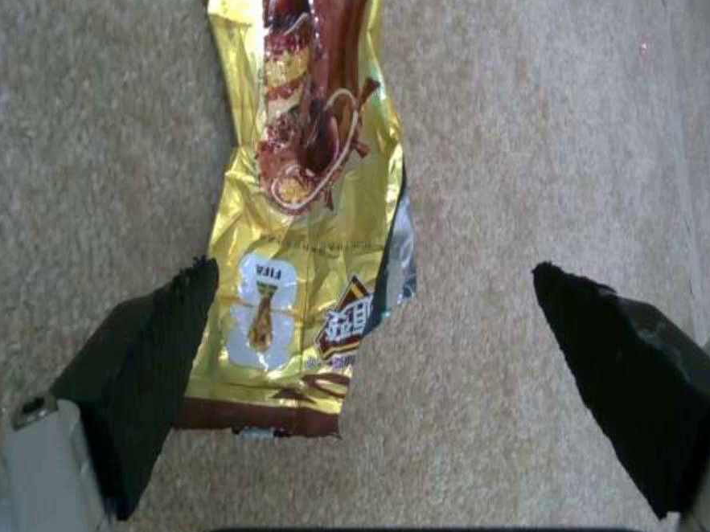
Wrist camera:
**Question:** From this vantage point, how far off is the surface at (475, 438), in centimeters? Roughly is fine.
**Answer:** 24cm

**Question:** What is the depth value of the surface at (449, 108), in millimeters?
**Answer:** 255mm

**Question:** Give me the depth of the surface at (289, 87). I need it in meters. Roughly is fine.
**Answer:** 0.17m

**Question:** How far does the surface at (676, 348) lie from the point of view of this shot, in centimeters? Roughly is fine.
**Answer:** 9cm

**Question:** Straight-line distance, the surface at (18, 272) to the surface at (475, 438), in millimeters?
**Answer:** 229mm

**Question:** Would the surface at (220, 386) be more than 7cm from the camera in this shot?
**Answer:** yes

